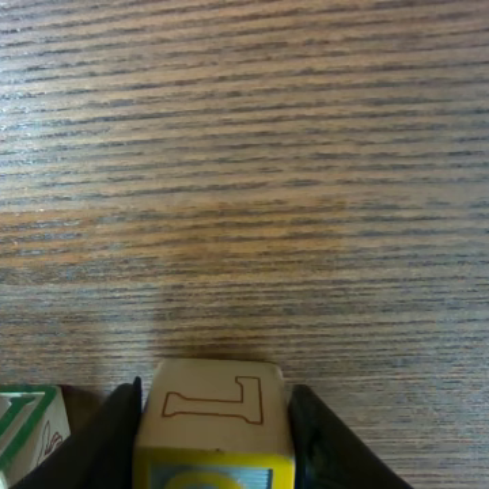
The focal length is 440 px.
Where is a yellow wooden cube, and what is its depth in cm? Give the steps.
Location: (213, 436)
Edge pixels: (141, 423), (288, 423)
Span in pixels = 288 − 141 = 147 px
True span ≈ 2.7 cm
Distance = focal length × true span / span in pixels = 440 × 2.7 / 147 = 8.1 cm
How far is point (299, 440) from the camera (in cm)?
8.0
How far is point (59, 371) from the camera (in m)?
0.109
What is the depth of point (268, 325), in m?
0.103
